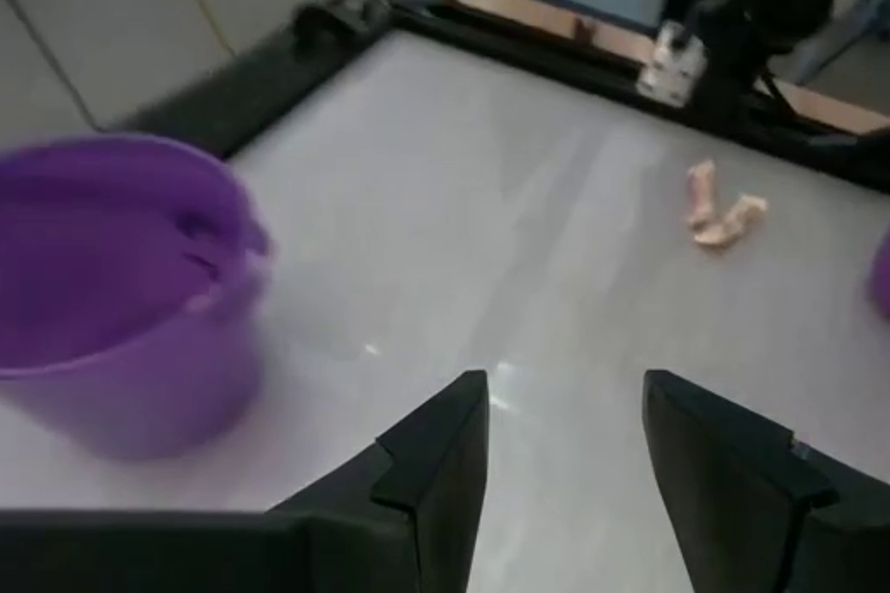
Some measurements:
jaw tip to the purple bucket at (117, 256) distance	32.9 cm
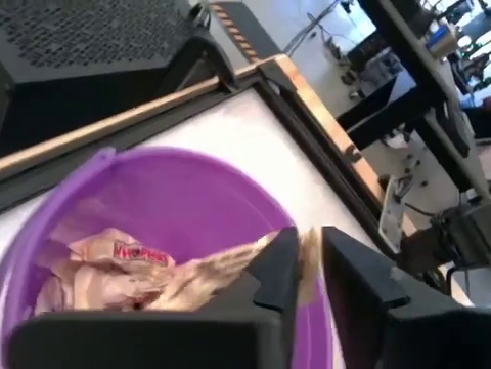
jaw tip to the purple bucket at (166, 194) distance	10.6 cm
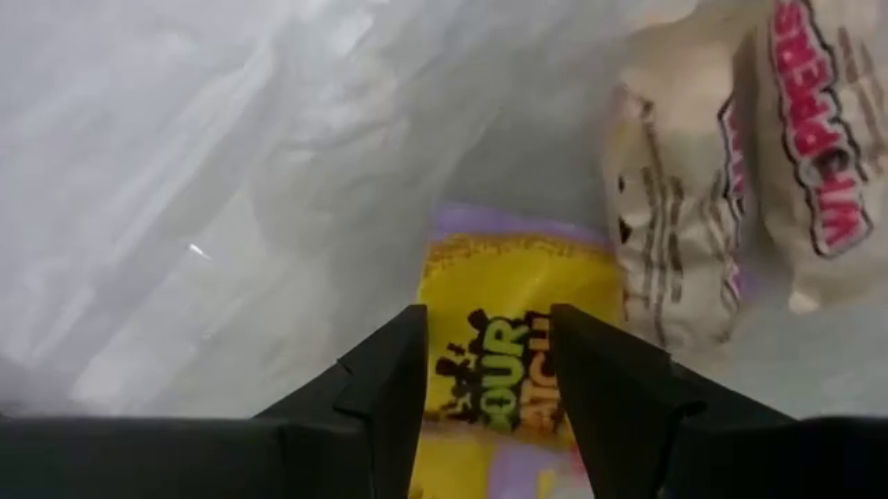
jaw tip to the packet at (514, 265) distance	2.0 cm
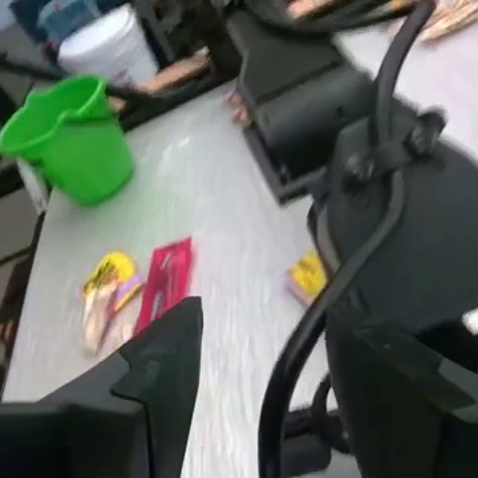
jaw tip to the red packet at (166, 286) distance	35.4 cm
